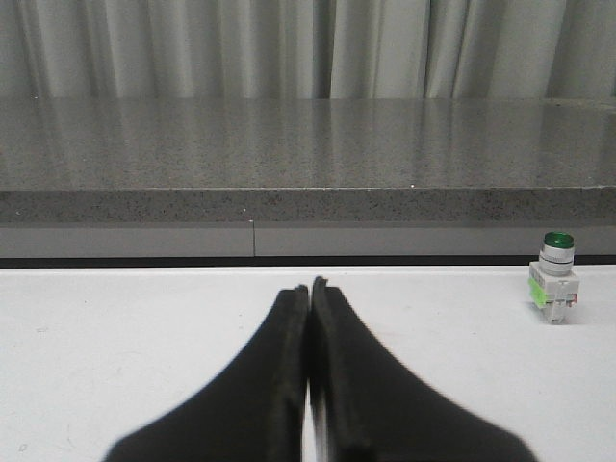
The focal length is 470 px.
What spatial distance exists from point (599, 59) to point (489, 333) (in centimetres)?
95.6

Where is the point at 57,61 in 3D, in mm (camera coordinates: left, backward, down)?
(552, -1045, -326)

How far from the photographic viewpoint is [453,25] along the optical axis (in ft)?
3.323

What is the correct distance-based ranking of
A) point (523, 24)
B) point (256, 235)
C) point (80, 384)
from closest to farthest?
point (80, 384), point (256, 235), point (523, 24)

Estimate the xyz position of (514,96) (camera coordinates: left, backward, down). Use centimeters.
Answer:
(-48.3, -111.7, -26.5)

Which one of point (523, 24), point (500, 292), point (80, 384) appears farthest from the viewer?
point (523, 24)

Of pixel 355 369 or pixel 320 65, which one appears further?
pixel 320 65

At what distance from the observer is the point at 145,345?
414 millimetres

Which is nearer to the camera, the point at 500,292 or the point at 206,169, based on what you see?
the point at 500,292

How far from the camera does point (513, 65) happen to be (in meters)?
1.100

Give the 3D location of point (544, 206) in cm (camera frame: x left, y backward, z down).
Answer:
(-25.3, -51.1, -0.3)

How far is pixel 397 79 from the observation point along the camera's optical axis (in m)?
1.060

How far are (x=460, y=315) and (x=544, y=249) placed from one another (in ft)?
0.317

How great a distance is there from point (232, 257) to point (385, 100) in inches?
25.32

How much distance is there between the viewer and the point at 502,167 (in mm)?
572

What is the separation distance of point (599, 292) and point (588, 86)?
819mm

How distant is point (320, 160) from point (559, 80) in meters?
0.809

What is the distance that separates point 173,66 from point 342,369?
1087mm

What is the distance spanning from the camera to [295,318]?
10.4 cm

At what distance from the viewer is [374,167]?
0.578m

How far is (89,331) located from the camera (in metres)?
0.433

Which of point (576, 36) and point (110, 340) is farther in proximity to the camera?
point (576, 36)

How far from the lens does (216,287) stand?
1.647 ft
